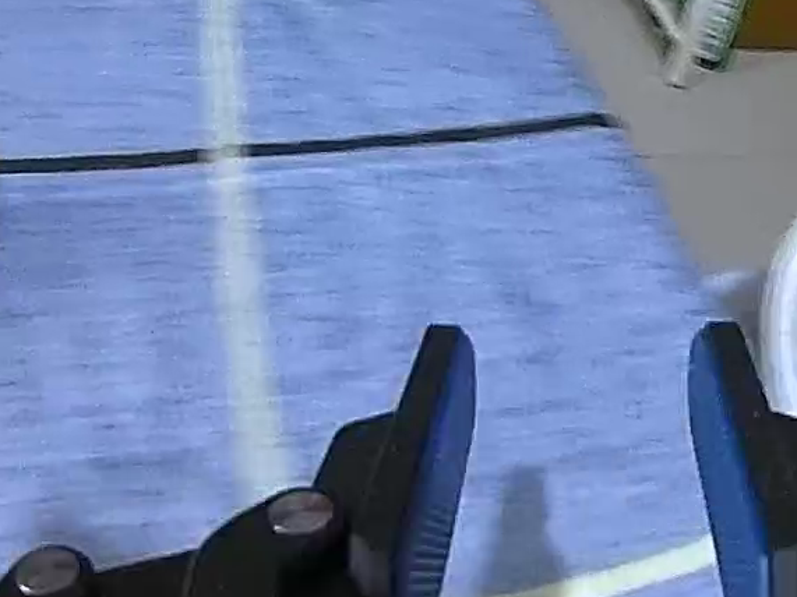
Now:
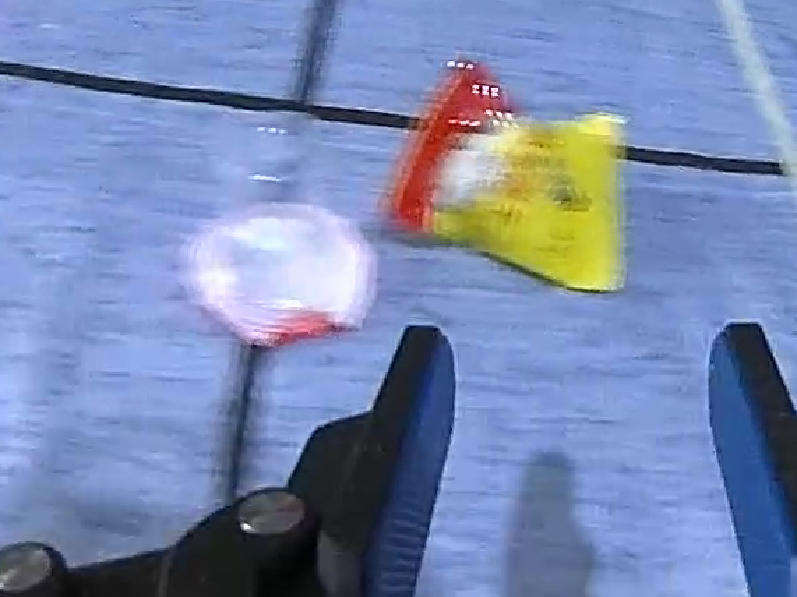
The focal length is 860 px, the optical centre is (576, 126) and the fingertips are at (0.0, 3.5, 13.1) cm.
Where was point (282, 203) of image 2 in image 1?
out of view
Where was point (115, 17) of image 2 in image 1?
out of view
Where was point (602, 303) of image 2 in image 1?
out of view
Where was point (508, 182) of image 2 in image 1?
out of view
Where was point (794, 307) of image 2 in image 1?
[174, 313]
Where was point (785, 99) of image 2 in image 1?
[247, 74]
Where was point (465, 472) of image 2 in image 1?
out of view
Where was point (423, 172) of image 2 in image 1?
out of view
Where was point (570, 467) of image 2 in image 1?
out of view
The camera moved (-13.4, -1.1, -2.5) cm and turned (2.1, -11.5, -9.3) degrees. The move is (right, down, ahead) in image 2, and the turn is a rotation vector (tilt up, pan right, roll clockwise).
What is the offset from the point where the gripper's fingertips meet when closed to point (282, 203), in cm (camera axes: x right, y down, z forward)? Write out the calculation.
Match in image 1: out of view, so can't triangulate
Depth by eye ≈ 22.4 cm
Right of the camera ≈ -8.0 cm
Down from the camera ≈ 2.1 cm
Offset = (right, down, depth) − fingertips = (-8.0, 2.1, 22.4) − (0.0, 3.5, 13.1) = (-8.0, -1.4, 9.3) cm
If I closed now, would that point be between the fingertips? no
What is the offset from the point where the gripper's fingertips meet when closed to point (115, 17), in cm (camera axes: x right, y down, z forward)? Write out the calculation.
Match in image 1: out of view, so can't triangulate
Depth by eye ≈ 26.4 cm
Right of the camera ≈ -15.9 cm
Down from the camera ≈ -3.8 cm
Offset = (right, down, depth) − fingertips = (-15.9, -3.8, 26.4) − (0.0, 3.5, 13.1) = (-15.9, -7.3, 13.3) cm
If I closed now, would that point be between the fingertips? no
